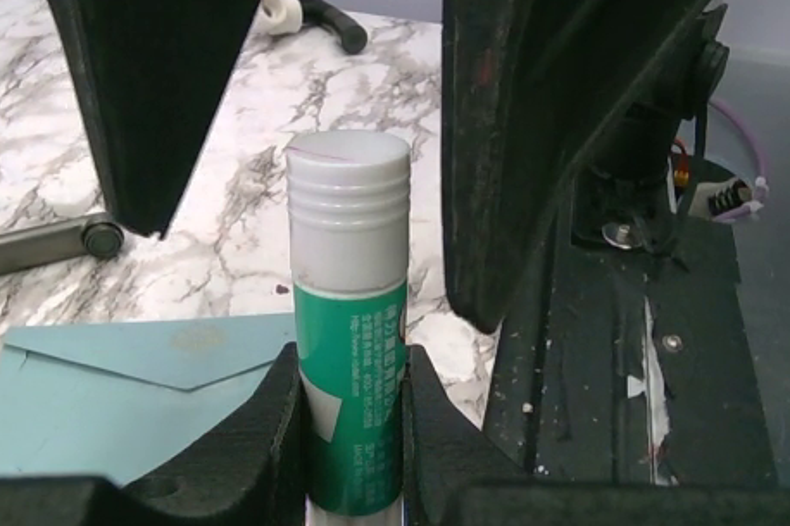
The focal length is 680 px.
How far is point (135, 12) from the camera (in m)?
0.13
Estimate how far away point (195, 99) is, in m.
0.15
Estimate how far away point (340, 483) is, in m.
0.11
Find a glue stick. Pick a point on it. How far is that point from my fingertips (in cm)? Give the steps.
Where the fingertips would meet: pixel (359, 361), depth: about 14.9 cm
Glue stick: pixel (347, 176), depth: about 9.9 cm
Forward = object depth - fingertip depth = 9.9 - 14.9 = -5.0 cm
Right of the fingertips: about 0.0 cm
Down from the fingertips: about -3.3 cm
Straight-line distance = sqrt(forward^2 + right^2 + down^2) = sqrt((-5.0)^2 + 0.0^2 + (-3.3)^2) = 6.0 cm
